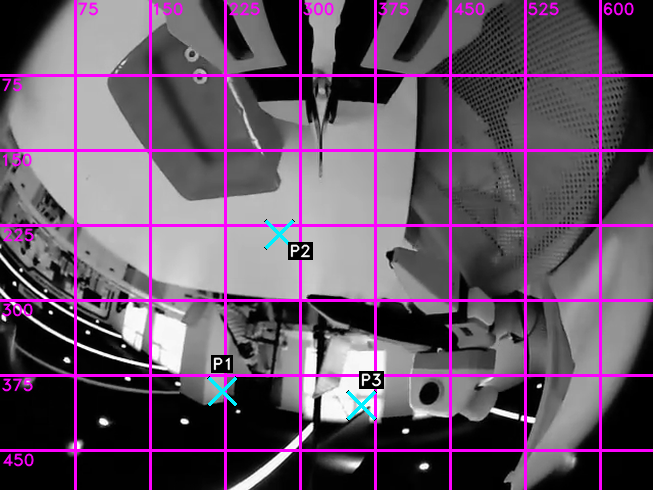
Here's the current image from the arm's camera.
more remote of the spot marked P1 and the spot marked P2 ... spot marked P1
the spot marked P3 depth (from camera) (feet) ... 9.4
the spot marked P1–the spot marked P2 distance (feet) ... 14.5
